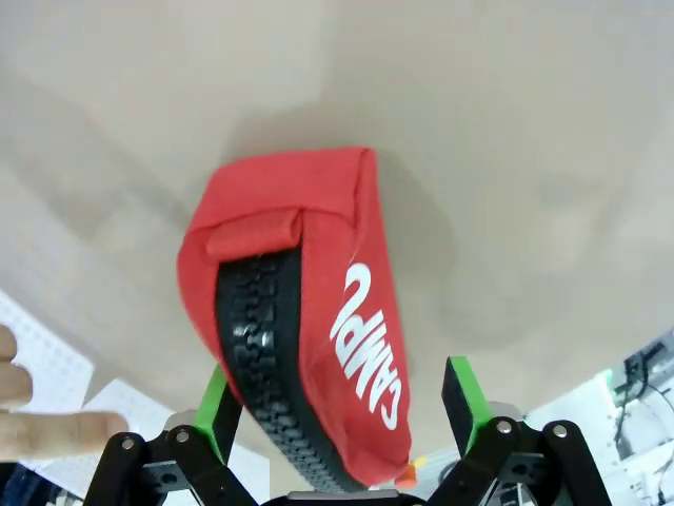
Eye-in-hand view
Work out how far the surface at x=453, y=483 is from the camera's viewpoint. Give it in cm. Format: JSON Answer: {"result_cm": 7.3}
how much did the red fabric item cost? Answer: i can't tell its price from the photo.
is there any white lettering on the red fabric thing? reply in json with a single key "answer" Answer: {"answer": "yes"}
Estimate the distance from the camera to the surface at x=311, y=405. Give it in cm. Format: JSON Answer: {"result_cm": 12.7}
What distance is the surface at x=558, y=138 from the camera at, in cm? Format: JSON Answer: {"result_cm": 16.2}
How far away does the pouch at x=305, y=306 sit from the point where this was shot, in cm? Format: JSON Answer: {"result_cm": 11.4}
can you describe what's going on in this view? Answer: a red fabric item with white lettering and a black, textured strip sits in front of a black gripper with green pads, against a plain beige surface. some fingers and white perforated panels show at the left edge, and there are cables and other clutter at the lower right.
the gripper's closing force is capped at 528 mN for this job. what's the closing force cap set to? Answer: 528 mN
